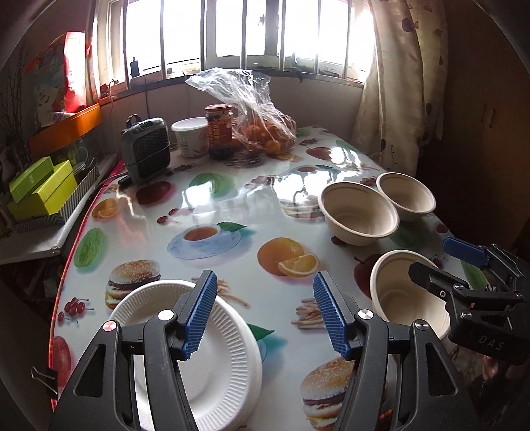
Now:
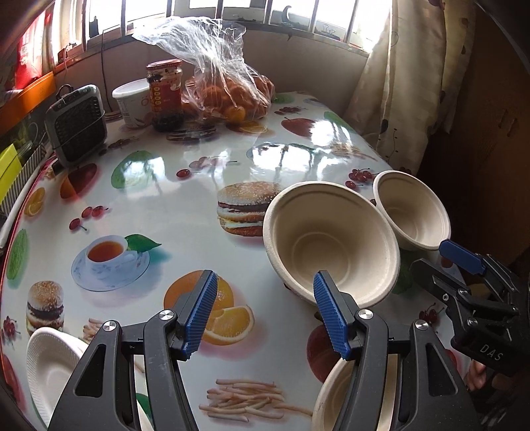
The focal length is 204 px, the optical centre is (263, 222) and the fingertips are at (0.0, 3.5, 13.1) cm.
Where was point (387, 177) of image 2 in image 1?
[387, 177]
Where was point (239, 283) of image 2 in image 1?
[306, 242]
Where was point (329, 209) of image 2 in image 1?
[351, 197]
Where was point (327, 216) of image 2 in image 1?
[350, 202]
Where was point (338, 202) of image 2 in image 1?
[356, 192]
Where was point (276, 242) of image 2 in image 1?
[326, 212]
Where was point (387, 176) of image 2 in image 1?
[387, 176]
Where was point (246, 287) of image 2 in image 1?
[311, 244]
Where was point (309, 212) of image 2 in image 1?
[339, 200]
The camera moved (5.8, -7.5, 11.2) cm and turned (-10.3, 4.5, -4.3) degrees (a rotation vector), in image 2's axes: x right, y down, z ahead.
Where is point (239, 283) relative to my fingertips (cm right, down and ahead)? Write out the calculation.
Same point in image 1: (306, 242)
Lens distortion: small
Without the rotation = (306, 242) rotated by (10.3, -4.5, 4.3) degrees = (289, 208)
Parallax in y = 208 - 283 = -75 px
Pixels from centre = 208 - 222 = -14 px
Depth = (focal length * move down - pixels from centre * move ahead) / parallax = (204 * (-7.5) - (-14) * 11.2) / (-75) = (-1530 - (-156.8)) / (-75) = -1373.2 / (-75) = 18.3 cm
Right of the camera: about -2.2 cm
Down from the camera: about 5.7 cm
From the fingertips = (right, down, depth) - fingertips = (-2.2, 5.7, 18.3) - (0.0, 3.5, 13.1) = (-2.2, 2.2, 5.2) cm
Would the fingertips close on that exact spot? no
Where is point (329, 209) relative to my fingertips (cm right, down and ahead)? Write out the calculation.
Same point in image 1: (351, 197)
Lens distortion: small
Without the rotation = (351, 197) rotated by (10.3, -4.5, 4.3) degrees = (338, 166)
Parallax in y = 166 - 209 = -43 px
Pixels from centre = 166 - 222 = -56 px
Depth = (focal length * move down - pixels from centre * move ahead) / parallax = (204 * (-7.5) - (-56) * 11.2) / (-43) = (-1530 - (-627.2)) / (-43) = -902.8 / (-43) = 21.0 cm
Right of the camera: about 7.0 cm
Down from the camera: about -1.4 cm
From the fingertips = (right, down, depth) - fingertips = (7.0, -1.4, 21.0) - (0.0, 3.5, 13.1) = (7.0, -4.9, 7.9) cm
Would the fingertips close on that exact spot? no
